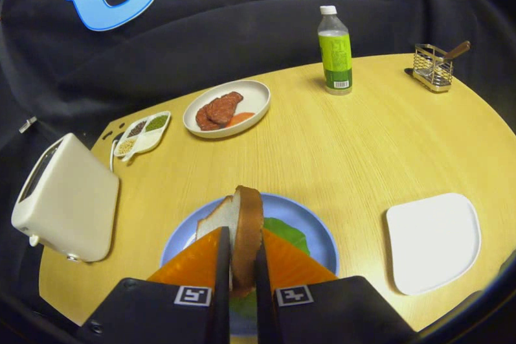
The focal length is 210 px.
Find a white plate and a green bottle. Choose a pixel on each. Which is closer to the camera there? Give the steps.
White plate: at (254, 104), depth ≈ 45.8 cm
Green bottle: at (335, 41), depth ≈ 31.2 cm
Compare the depths: 31.2 < 45.8
Closer: green bottle
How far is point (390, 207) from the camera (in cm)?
21.3
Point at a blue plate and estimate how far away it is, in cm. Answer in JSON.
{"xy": [280, 208], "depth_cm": 24.9}
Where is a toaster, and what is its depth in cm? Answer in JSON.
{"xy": [67, 198], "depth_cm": 22.2}
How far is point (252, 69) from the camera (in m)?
0.61
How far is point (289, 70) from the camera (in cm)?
56.3
